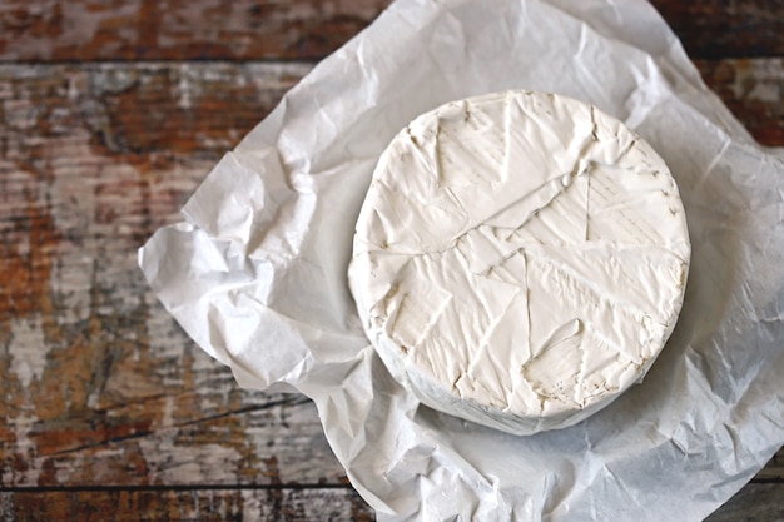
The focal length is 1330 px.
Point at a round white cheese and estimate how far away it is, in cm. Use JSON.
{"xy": [519, 259], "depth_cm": 43.5}
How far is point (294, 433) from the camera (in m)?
0.48
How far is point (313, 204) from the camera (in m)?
0.46
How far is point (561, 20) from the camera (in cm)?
47.3
